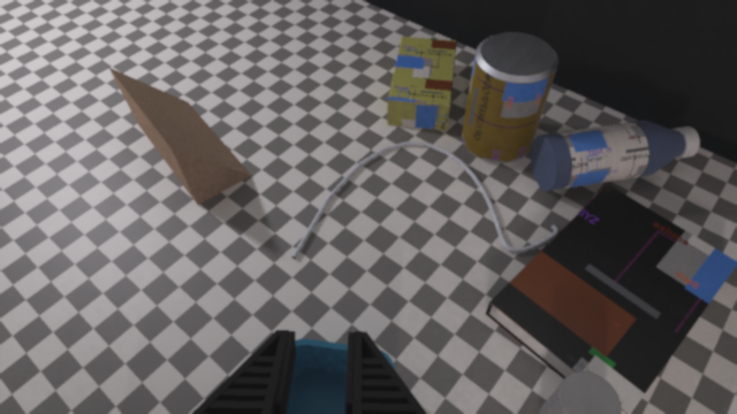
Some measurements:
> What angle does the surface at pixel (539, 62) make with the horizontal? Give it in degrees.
0
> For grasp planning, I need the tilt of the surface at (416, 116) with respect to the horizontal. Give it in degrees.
90
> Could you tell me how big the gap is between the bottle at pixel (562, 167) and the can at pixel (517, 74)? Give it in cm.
0.5
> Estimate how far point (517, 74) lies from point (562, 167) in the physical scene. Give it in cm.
9.5
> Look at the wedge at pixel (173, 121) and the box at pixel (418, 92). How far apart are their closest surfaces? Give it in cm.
15.8
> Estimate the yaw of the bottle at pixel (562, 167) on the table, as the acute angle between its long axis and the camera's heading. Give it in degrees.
82
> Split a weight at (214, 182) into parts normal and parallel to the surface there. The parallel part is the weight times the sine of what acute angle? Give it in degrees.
90
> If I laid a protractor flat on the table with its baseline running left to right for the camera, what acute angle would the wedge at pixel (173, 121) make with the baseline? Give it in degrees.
52
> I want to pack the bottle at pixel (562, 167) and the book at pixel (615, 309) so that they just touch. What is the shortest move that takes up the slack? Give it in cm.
0.5
